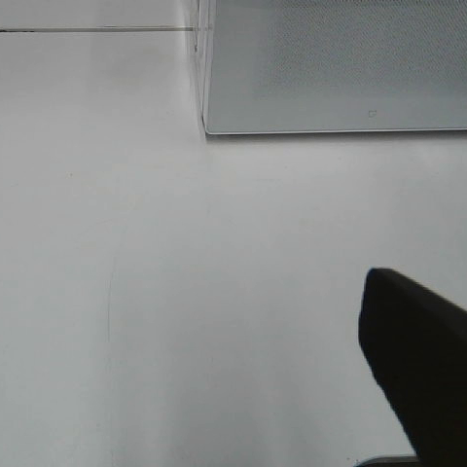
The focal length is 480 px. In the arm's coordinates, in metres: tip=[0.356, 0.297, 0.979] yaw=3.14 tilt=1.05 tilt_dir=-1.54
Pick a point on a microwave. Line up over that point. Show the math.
Microwave: at (285, 65)
Going straight down, the gripper lands: below the picture
Offset right in the picture ≈ 0.106 m
Offset up in the picture ≈ 0.353 m
Picture right, in the arm's axes = (cos(yaw), sin(yaw)) = (cos(3.14), sin(3.14)) = (-1.000, 0.002)
Picture up, in the arm's axes = (-sin(yaw), cos(yaw)) = (-0.002, -1.000)
Move = offset right × picture right + offset up × picture up = 0.106 × (-1.000, 0.002) + 0.353 × (-0.002, -1.000) = (-0.107, -0.353) m
New position = tip + move = (0.356, 0.297) + (-0.107, -0.353) = (0.249, -0.056) m
Distance to move = √((-0.107)² + (-0.353)²) = 0.369 m
Already lined up (within 0.02 m)? 0.369 ≥ 0.02, so no
